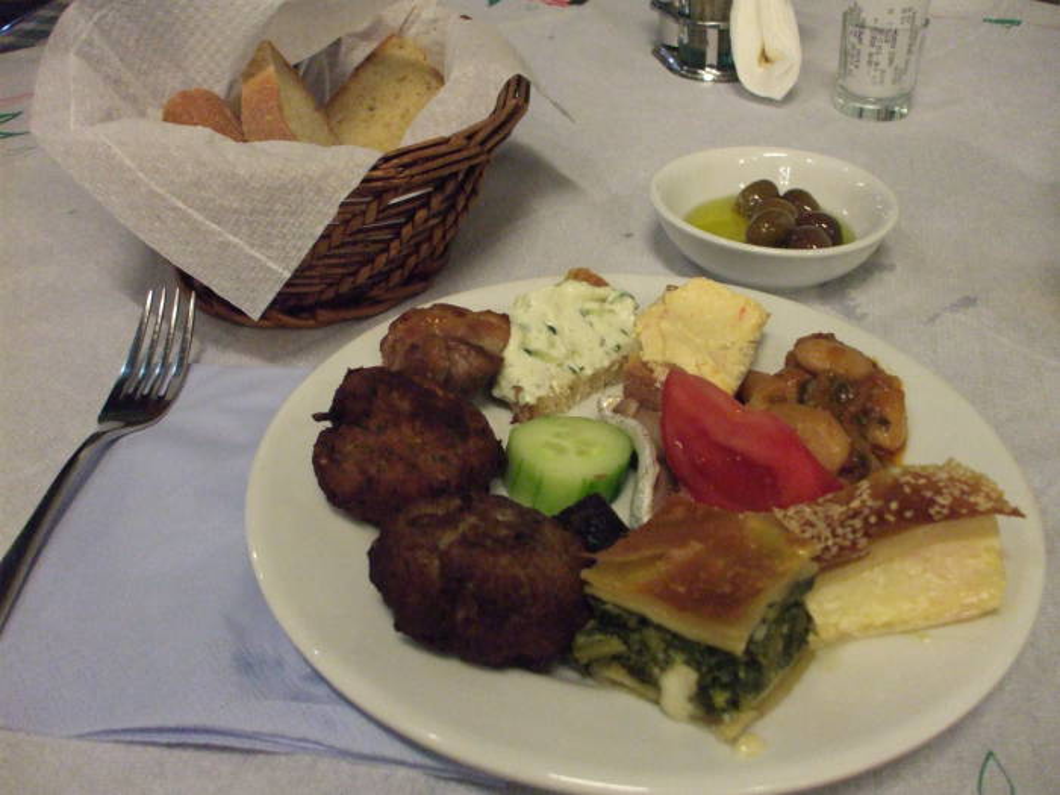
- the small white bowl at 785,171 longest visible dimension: 11 centimetres
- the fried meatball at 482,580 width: 6 centimetres
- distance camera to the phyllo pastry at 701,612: 38 centimetres
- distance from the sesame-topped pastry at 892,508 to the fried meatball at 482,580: 12 centimetres
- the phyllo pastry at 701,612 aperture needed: 7 centimetres
